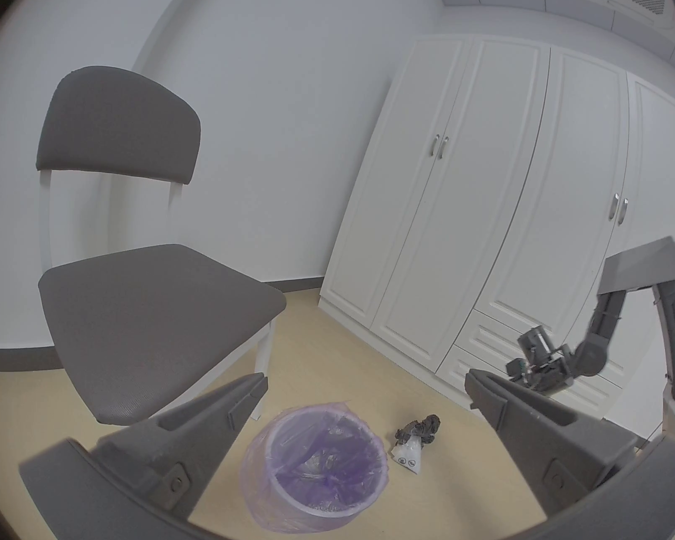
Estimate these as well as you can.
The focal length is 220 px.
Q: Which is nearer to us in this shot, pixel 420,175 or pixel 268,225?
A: Between pixel 420,175 and pixel 268,225, the one closer to the camera is pixel 420,175.
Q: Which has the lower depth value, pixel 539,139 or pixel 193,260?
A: Comparing how far pixel 539,139 and pixel 193,260 are from the camera, the nearer is pixel 193,260.
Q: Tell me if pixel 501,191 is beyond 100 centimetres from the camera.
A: No
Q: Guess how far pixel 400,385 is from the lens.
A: From where the picture was taken, pixel 400,385 is about 88.3 centimetres away.
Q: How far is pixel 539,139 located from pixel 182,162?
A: Pixel 182,162 lies at a distance from pixel 539,139 of about 119.5 centimetres.
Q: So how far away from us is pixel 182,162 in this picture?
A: By my estimate, pixel 182,162 is 43.1 centimetres from the camera.
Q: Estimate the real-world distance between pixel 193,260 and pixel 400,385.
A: A straight line from pixel 193,260 to pixel 400,385 would be 92.8 centimetres long.
